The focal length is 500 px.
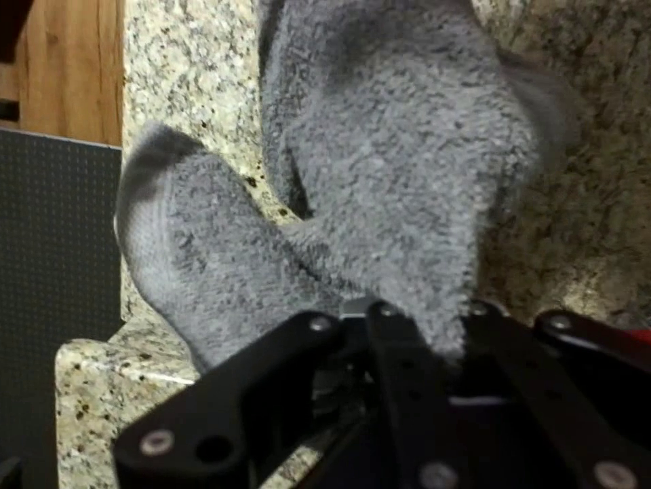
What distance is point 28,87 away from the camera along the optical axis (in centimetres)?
135.4

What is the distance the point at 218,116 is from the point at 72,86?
1100 mm

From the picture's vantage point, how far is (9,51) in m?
1.33

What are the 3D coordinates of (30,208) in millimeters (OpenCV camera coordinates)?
(-874, -108, 1464)

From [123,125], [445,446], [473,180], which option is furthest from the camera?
[123,125]

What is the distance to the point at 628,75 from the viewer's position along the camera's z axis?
41.2 cm

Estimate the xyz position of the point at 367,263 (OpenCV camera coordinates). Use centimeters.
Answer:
(1.3, 0.6, 14.8)

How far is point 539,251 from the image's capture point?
1.525 ft

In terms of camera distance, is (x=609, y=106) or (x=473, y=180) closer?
(x=473, y=180)

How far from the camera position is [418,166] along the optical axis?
0.14 m

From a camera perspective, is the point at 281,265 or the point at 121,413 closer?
the point at 281,265

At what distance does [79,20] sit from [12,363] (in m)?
1.13

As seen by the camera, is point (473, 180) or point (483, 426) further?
point (473, 180)

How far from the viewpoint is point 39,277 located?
1.54 meters

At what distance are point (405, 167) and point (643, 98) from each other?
0.37m

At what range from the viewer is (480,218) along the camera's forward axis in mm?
135

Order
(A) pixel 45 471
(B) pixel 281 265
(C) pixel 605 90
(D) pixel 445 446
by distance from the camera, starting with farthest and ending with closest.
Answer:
(A) pixel 45 471
(C) pixel 605 90
(B) pixel 281 265
(D) pixel 445 446

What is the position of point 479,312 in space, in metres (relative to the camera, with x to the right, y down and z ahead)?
(0.040, 0.018, 0.129)

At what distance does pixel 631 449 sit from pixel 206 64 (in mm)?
446

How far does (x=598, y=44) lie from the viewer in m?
0.41

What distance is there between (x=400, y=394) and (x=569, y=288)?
44.0 cm

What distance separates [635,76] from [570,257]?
0.526 feet

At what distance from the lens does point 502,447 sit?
86 mm
